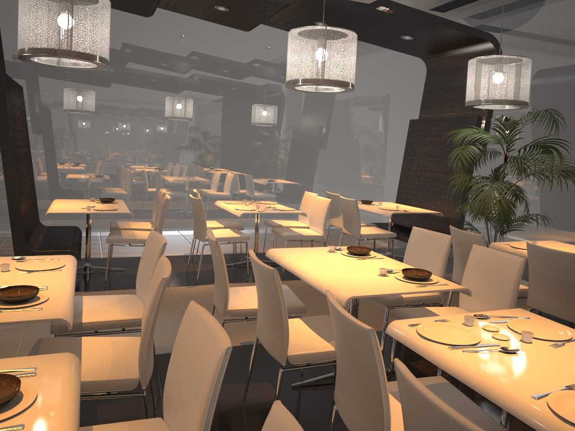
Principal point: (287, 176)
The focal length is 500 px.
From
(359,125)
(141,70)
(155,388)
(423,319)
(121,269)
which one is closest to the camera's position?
(423,319)

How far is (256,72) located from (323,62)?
416 cm

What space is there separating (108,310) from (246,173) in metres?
5.54

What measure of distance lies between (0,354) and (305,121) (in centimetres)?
618

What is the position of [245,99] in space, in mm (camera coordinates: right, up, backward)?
(-690, 1277, -8184)

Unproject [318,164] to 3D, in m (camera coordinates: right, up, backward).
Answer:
(0.55, 0.21, -8.77)

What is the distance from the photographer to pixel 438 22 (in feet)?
19.4

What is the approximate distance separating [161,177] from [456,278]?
16.7 ft

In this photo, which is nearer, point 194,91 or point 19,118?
point 19,118

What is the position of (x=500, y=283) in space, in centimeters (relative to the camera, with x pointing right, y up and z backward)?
(126, -63, -293)

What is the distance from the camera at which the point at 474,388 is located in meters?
1.61

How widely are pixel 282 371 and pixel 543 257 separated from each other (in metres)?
2.02

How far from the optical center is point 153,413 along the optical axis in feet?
8.58

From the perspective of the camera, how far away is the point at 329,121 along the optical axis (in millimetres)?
8789

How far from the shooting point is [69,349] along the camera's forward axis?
2246 millimetres

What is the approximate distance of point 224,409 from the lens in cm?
268

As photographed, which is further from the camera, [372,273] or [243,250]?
[243,250]

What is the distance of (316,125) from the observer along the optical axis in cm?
871

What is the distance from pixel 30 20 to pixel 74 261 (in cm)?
174

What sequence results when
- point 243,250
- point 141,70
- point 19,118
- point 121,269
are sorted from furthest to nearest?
point 141,70, point 243,250, point 121,269, point 19,118

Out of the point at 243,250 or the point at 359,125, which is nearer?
the point at 243,250

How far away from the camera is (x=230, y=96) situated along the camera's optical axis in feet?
26.5

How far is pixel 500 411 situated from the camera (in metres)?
2.81
